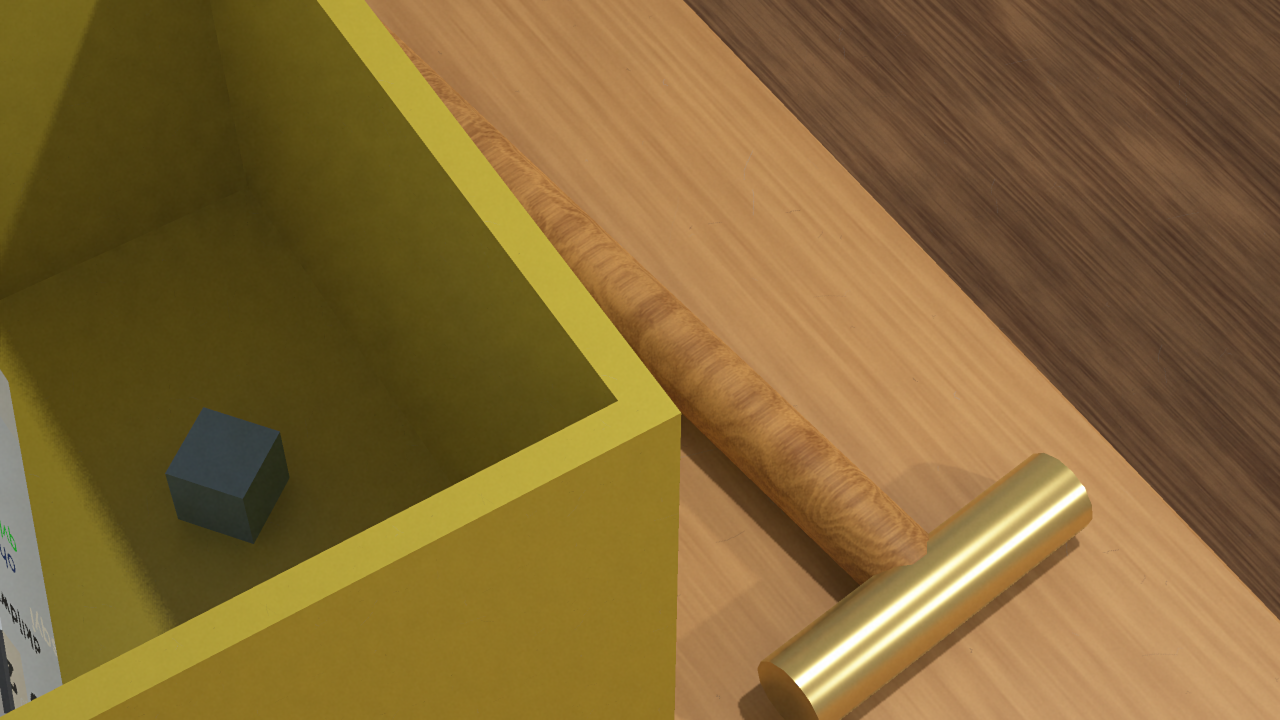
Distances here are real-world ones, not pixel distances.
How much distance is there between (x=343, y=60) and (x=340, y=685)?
17.3 centimetres

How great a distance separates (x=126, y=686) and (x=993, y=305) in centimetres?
128.0

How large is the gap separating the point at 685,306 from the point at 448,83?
0.139 metres

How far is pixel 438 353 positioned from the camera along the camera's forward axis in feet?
2.324

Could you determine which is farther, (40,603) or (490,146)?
(490,146)

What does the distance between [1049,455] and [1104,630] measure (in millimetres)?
54

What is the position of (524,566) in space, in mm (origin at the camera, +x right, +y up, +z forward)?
(-27, -49, 590)

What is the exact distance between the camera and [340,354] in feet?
2.606

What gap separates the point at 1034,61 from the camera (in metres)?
1.895

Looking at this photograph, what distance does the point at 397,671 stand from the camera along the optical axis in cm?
59.3

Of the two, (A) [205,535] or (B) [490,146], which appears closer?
(A) [205,535]

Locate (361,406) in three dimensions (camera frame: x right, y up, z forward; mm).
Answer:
(-87, -15, 782)

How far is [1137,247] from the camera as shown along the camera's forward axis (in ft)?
5.874

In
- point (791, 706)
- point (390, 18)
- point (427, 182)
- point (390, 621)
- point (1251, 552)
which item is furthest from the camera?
point (1251, 552)

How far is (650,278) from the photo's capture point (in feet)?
2.581

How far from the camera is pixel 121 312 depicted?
0.804 m

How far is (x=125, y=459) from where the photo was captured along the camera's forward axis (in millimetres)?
771
